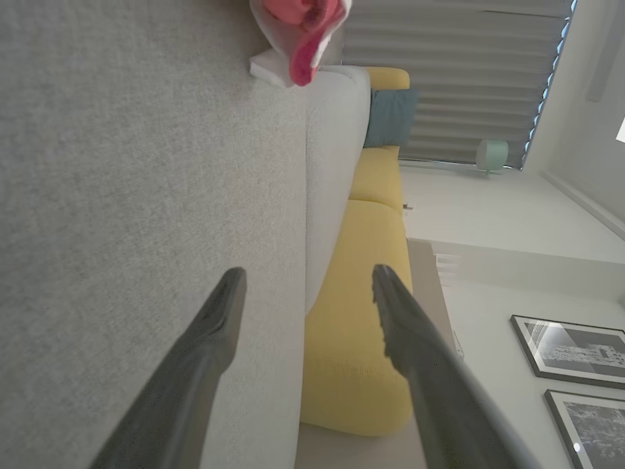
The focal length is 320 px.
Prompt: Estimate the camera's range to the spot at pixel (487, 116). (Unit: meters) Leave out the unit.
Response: 3.37

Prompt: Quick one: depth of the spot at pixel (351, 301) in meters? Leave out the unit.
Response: 1.00

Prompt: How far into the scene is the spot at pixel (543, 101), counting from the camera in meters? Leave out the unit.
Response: 3.21

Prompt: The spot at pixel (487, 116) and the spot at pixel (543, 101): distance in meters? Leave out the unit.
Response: 0.53

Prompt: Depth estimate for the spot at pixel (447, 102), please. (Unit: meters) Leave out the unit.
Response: 3.37

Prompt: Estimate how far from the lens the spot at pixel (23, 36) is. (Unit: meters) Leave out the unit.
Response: 0.08

